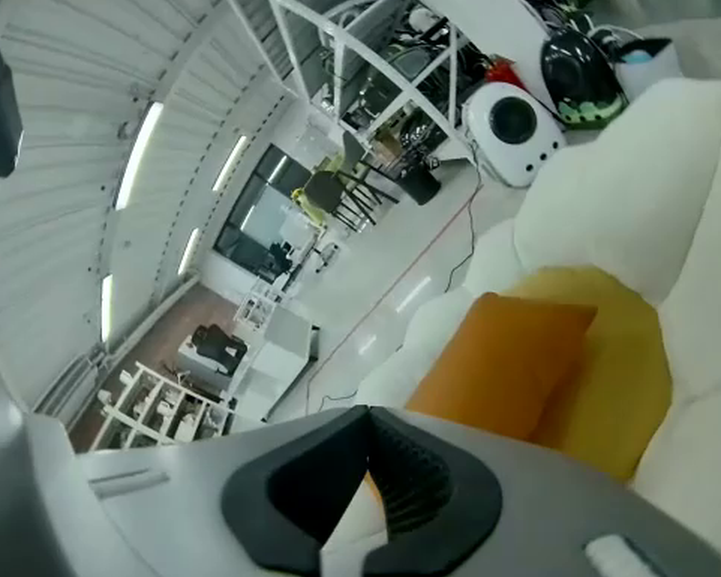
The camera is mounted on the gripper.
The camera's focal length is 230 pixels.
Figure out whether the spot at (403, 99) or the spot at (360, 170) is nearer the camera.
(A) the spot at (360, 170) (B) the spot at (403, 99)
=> B
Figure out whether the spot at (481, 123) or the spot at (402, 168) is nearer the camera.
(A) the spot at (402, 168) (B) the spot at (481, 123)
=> B
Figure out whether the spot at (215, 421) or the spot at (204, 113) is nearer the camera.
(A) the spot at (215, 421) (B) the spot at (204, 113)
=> B
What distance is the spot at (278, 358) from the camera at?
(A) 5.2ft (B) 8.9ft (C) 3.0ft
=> A
